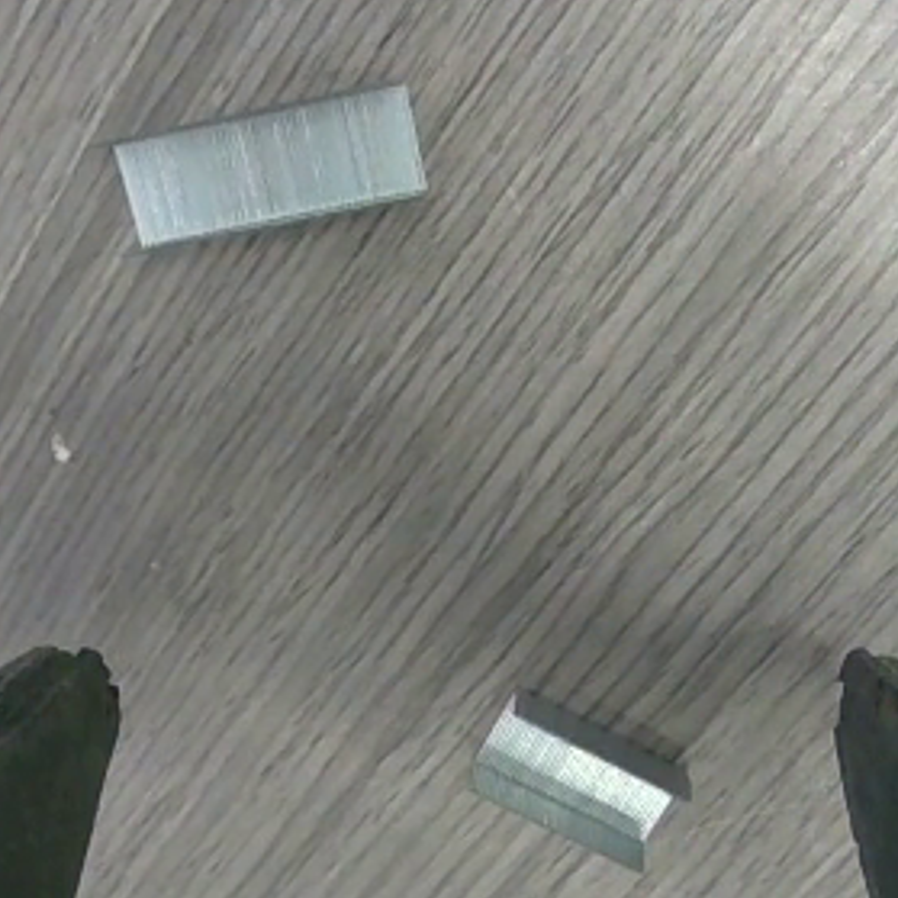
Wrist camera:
Operator: For a two-finger grasp, how wide is the longer staple strip at (333, 156)?
A) 0.012 m B) 0.027 m
Robot: A) 0.012 m
Operator: Roughly how long would you say the longer staple strip at (333, 156) is?
A) 0.033 m B) 0.022 m
Robot: A) 0.033 m
